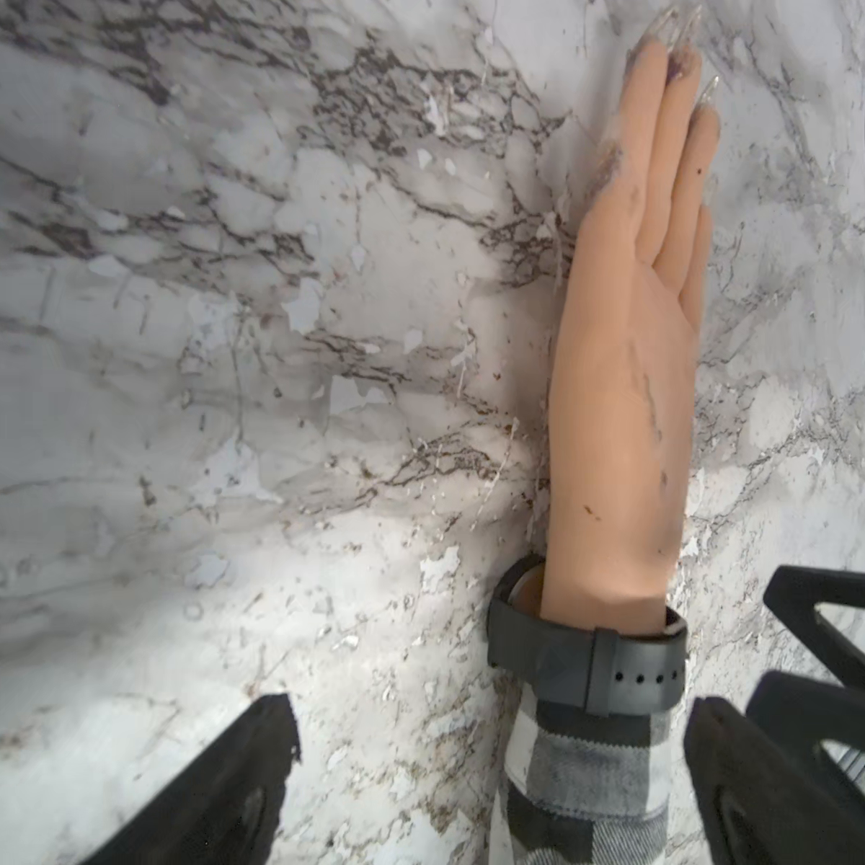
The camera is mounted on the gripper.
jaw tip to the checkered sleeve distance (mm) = 72
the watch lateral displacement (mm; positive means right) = +33
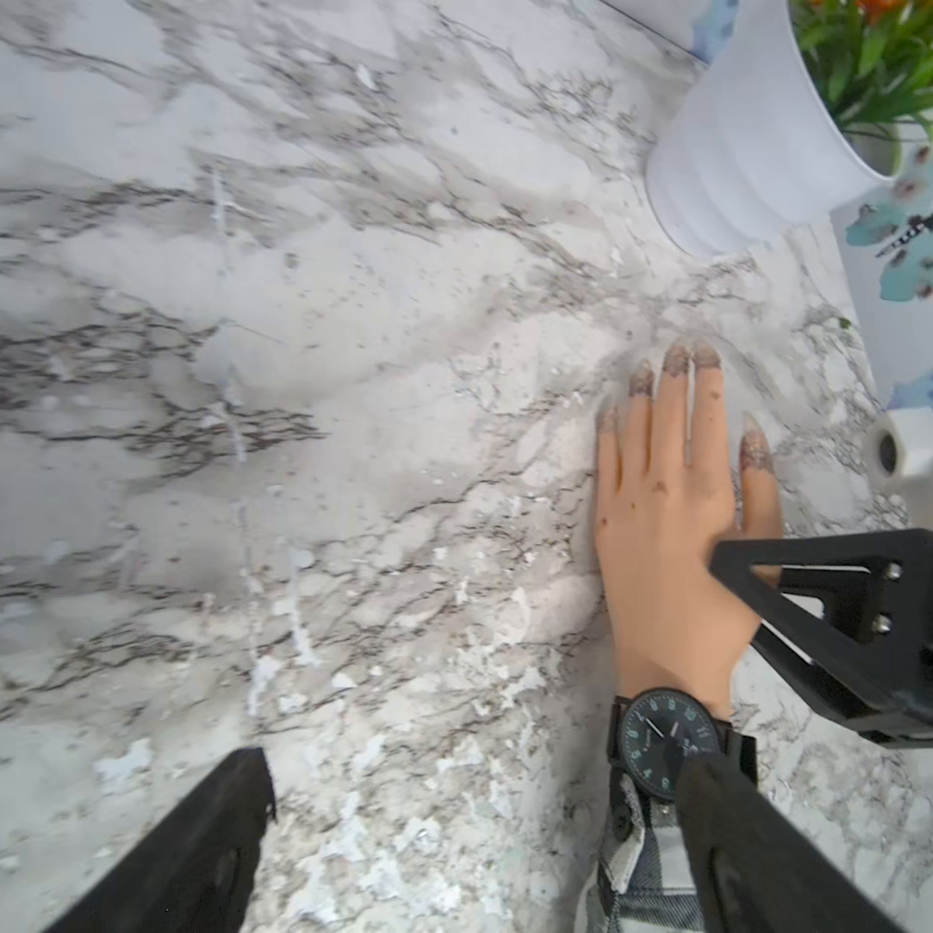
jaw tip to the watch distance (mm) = 154
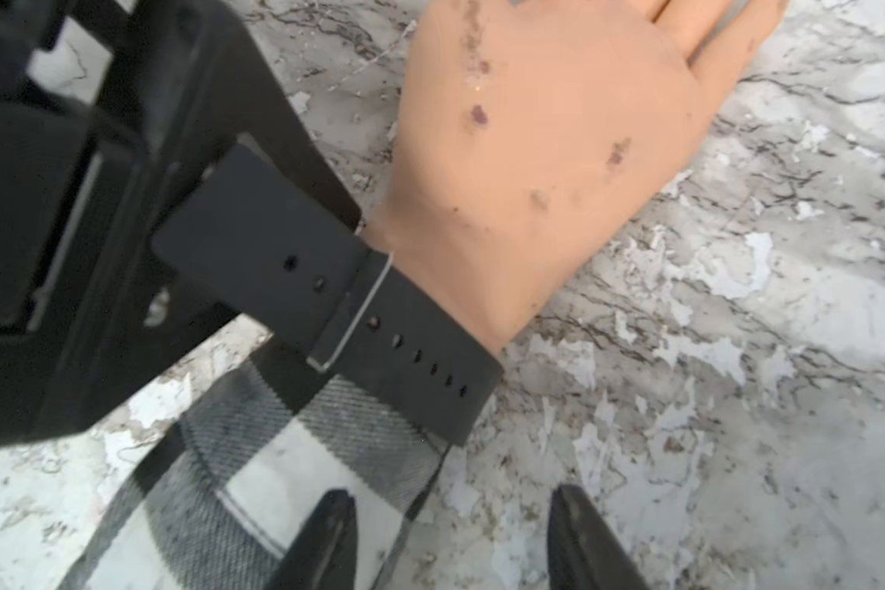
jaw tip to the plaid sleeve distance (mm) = 36
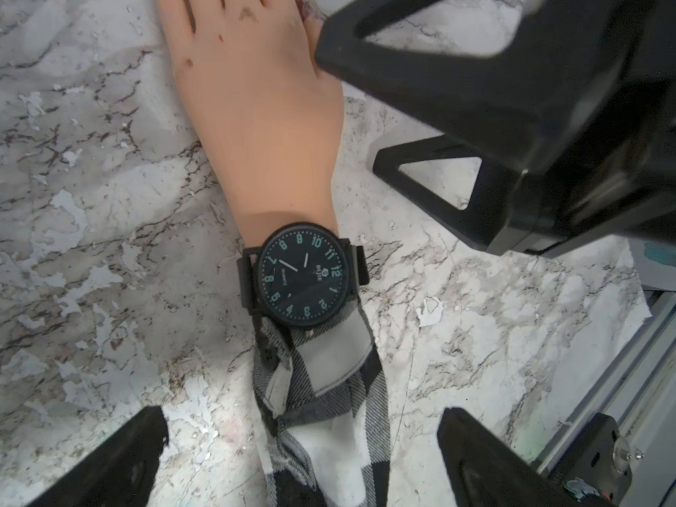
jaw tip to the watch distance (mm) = 49
